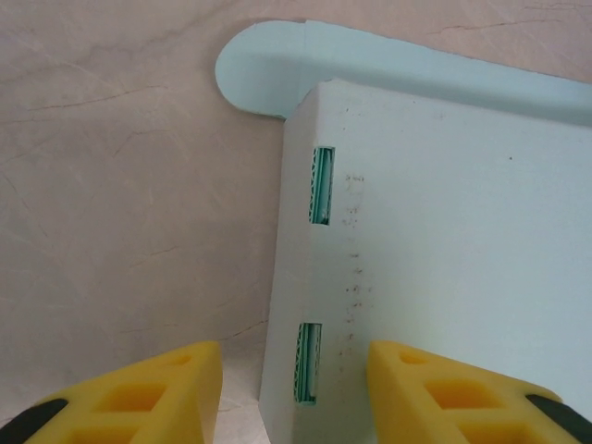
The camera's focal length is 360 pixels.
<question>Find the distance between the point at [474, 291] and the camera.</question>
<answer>Roughly 10.1 cm</answer>
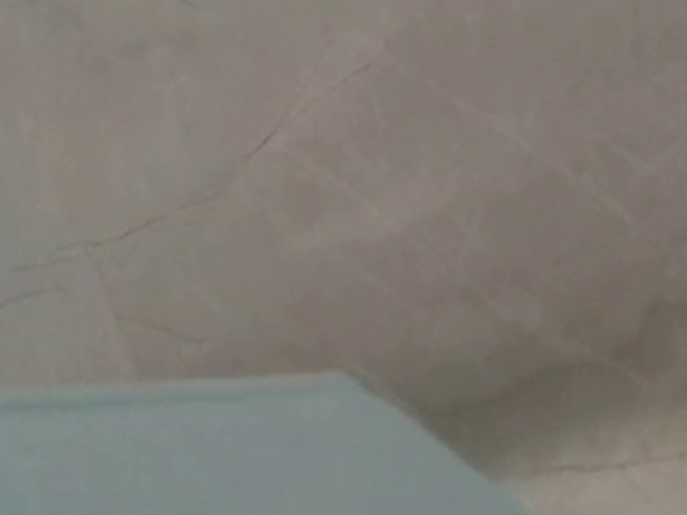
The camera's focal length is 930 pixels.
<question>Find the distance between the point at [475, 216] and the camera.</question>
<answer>Roughly 13.2 cm</answer>
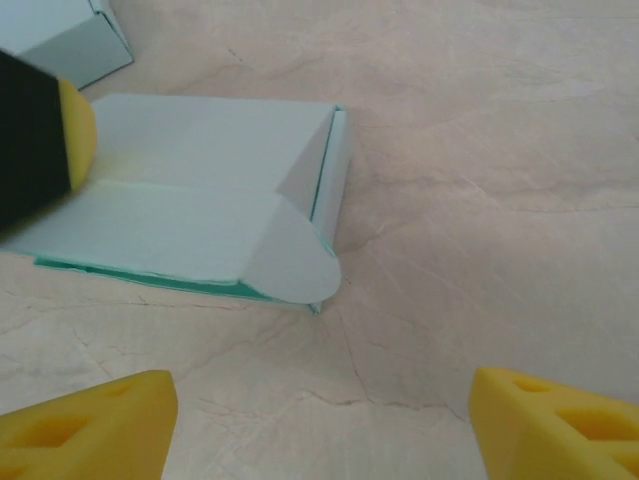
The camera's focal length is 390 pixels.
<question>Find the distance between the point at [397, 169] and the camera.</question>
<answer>Roughly 23.5 cm</answer>
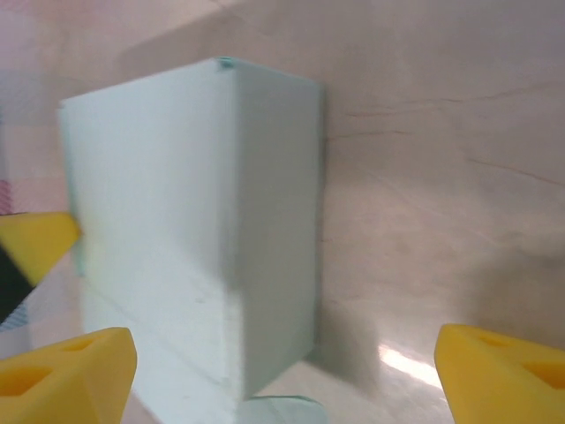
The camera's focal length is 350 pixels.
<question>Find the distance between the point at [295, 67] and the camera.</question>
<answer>Roughly 12.9 cm</answer>
